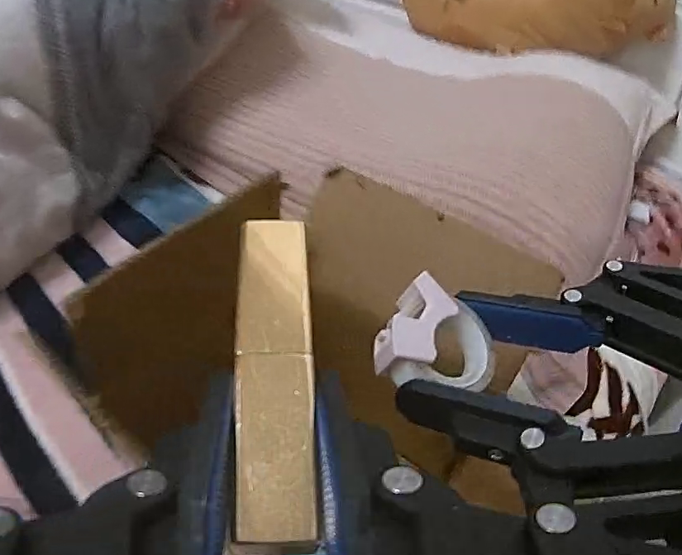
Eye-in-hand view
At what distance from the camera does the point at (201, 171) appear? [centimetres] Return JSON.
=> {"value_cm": 53.4}
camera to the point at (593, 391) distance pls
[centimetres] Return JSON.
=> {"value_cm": 37.1}
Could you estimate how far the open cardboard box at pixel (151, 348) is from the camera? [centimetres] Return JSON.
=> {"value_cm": 23.6}
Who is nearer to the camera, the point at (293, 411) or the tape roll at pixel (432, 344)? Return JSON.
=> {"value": "point at (293, 411)"}
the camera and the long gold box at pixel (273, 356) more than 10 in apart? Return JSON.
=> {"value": false}
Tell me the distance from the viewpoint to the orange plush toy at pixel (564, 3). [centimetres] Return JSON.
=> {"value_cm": 53.4}
